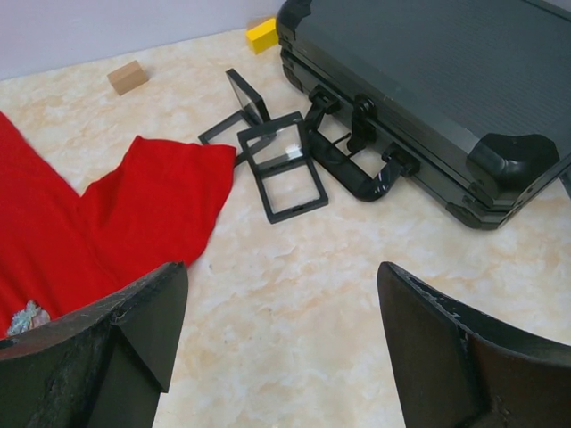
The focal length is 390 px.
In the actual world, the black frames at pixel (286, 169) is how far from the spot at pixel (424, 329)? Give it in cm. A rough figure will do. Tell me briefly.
37 cm
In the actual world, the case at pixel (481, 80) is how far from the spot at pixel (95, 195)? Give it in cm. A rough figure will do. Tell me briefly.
44 cm
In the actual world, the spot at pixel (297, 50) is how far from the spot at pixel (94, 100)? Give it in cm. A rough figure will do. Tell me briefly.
34 cm
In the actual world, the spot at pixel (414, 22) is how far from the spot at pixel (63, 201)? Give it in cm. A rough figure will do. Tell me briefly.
47 cm
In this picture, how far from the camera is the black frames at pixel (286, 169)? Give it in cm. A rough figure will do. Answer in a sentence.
I'd estimate 46 cm.
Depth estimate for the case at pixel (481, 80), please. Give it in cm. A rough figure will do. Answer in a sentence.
I'd estimate 34 cm.
